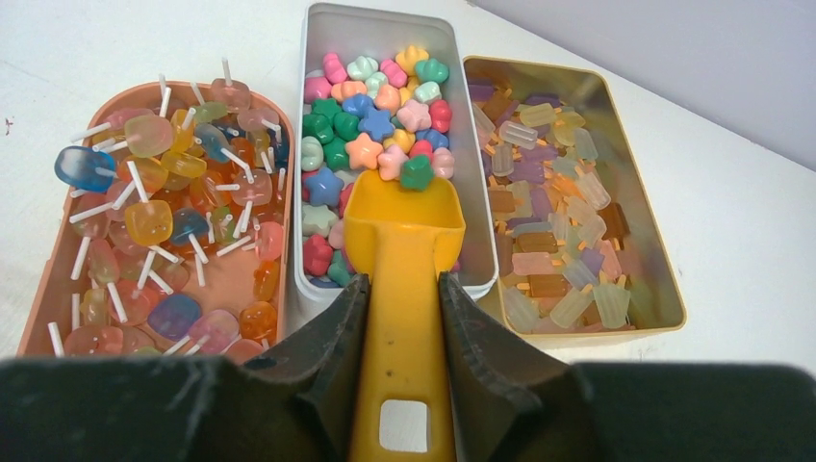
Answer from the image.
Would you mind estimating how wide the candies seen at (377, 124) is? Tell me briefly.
For the candies seen at (377, 124), the width is 2.0 centimeters.

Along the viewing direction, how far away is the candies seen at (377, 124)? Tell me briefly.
The camera sees the candies seen at (377, 124) at a depth of 26.1 centimeters.

